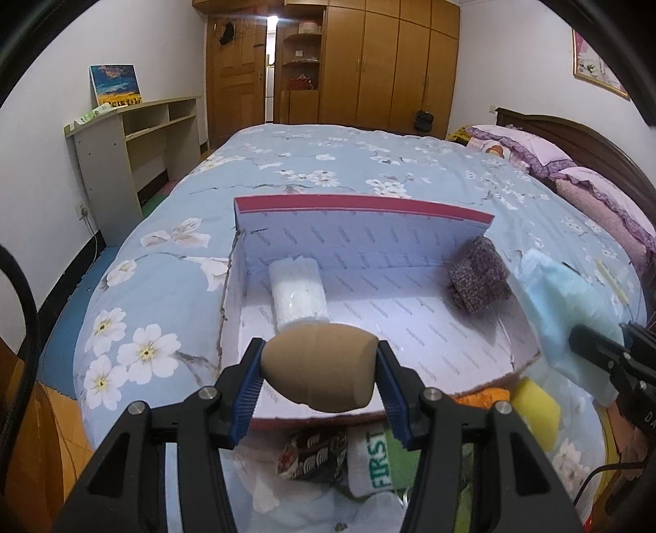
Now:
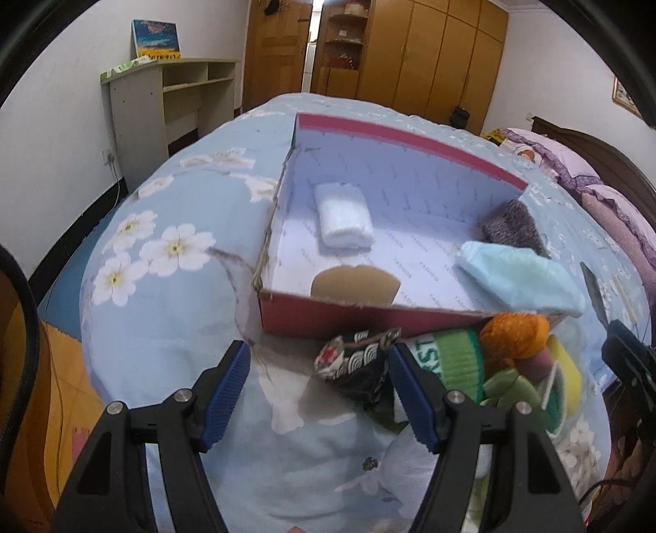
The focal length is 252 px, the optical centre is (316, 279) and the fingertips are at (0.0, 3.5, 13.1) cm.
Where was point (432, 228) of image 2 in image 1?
[393, 285]
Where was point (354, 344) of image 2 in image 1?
[307, 449]
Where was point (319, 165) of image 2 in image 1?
[268, 243]
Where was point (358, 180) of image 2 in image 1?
[310, 250]
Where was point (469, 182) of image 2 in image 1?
[428, 229]
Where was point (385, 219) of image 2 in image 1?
[342, 287]
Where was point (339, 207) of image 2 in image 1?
[291, 292]
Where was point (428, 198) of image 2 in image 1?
[387, 252]
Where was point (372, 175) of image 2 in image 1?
[324, 243]
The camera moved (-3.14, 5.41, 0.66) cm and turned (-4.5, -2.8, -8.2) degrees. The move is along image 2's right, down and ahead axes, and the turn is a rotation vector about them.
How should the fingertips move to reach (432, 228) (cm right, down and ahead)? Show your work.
Same point in image 1: (393, 285)
Lens distortion: too large to triangulate
Depth by eye: about 25.0 cm
Right of the camera: about 12.6 cm
Down from the camera: about -5.6 cm
From the fingertips = (right, down, depth) - fingertips = (12.6, -5.6, 25.0) - (0.0, 3.5, 13.1) = (12.6, -9.1, 11.9) cm
Between the fingers? no
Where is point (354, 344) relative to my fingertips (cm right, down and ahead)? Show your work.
Same point in image 1: (307, 449)
Lens distortion: too large to triangulate
Depth by eye: about 12.1 cm
Right of the camera = (x - centre x) * depth / focal length = (354 - 316) * 12.1 / 252 = 1.8 cm
Down from the camera = (y - centre y) * depth / focal length = (344 - 279) * 12.1 / 252 = 3.1 cm
From the fingertips = (right, down, depth) - fingertips = (1.8, 3.1, 12.1) - (0.0, 3.5, 13.1) = (1.8, -0.4, -1.0) cm
Between the fingers? yes
